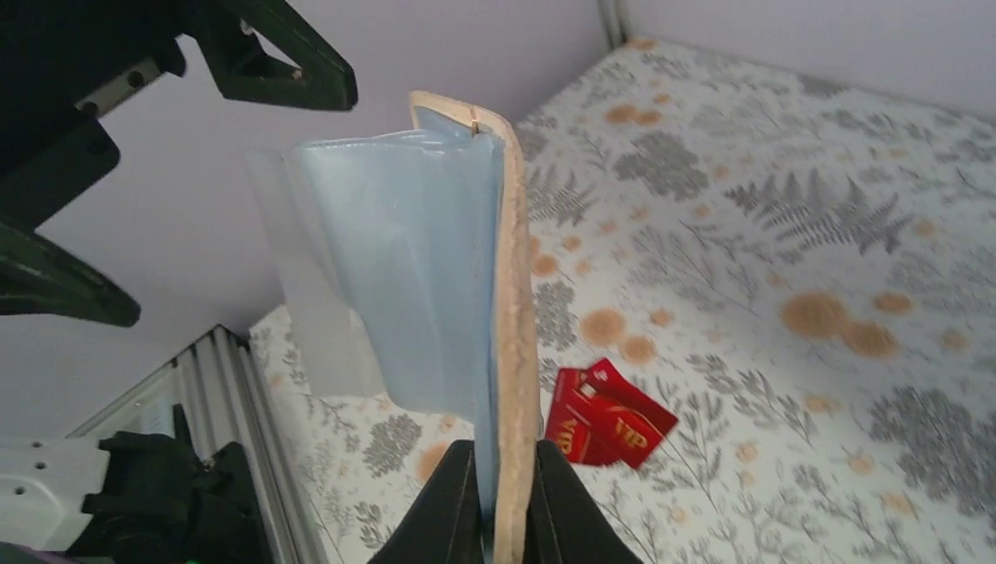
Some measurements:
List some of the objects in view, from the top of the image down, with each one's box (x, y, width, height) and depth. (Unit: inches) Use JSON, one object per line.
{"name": "red packet", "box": [565, 358, 113, 111], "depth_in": 16.3}
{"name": "red packet", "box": [545, 368, 75, 97], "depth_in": 16.4}

